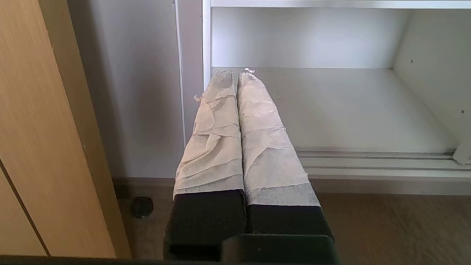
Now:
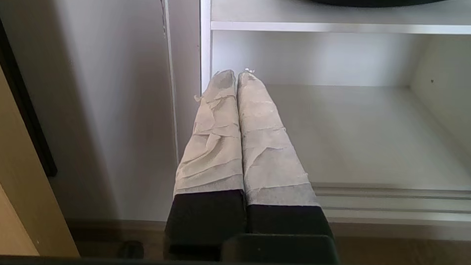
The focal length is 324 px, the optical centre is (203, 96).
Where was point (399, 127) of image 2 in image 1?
[381, 102]
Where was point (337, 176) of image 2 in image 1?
[324, 142]
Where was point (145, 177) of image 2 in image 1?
[155, 135]
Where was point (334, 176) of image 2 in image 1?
[321, 142]
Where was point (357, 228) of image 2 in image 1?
[340, 184]
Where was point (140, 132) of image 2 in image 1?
[151, 93]
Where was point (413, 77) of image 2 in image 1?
[397, 59]
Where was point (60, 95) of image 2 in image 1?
[86, 60]
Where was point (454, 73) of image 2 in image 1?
[430, 52]
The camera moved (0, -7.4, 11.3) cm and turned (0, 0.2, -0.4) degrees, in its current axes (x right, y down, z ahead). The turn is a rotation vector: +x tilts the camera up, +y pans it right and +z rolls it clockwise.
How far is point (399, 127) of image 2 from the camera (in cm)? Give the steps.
In image 1: (381, 102)
Lens distortion: small
Without the rotation = (381, 102) rotated by (0, -0.2, 0.4) degrees = (379, 103)
Shift in y = 103 - 127 = -24 px
Pixels from centre = 103 - 96 = 7 px
Depth = (focal length × move down - pixels from centre × move ahead) / shift = (324 × (-7.4) - 7 × 11.3) / (-24) = (-2397.6 - 79.1) / (-24) = -2476.7 / (-24) = 103.2 cm
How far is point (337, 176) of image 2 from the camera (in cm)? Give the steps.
In image 1: (324, 142)
Lens distortion: small
Without the rotation = (324, 142) rotated by (0, -0.2, 0.4) degrees = (322, 143)
Shift in y = 143 - 176 = -33 px
Pixels from centre = 143 - 96 = 47 px
Depth = (focal length × move down - pixels from centre × move ahead) / shift = (324 × (-7.4) - 47 × 11.3) / (-33) = (-2397.6 - 531.1) / (-33) = -2928.7 / (-33) = 88.7 cm
